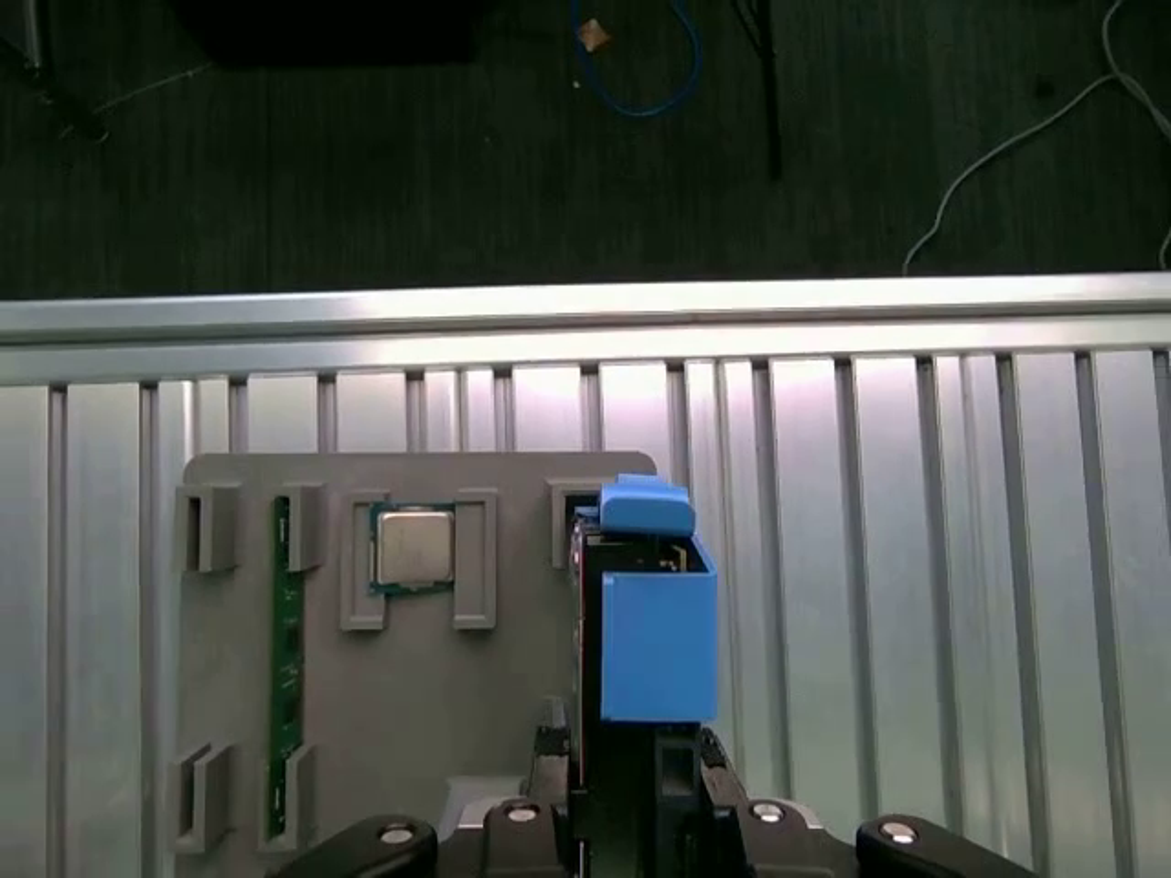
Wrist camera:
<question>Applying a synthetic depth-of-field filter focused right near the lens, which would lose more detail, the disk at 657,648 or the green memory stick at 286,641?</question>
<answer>the green memory stick</answer>
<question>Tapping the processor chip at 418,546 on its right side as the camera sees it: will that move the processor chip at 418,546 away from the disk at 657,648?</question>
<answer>yes</answer>
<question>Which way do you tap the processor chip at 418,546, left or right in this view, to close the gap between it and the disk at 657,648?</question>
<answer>right</answer>
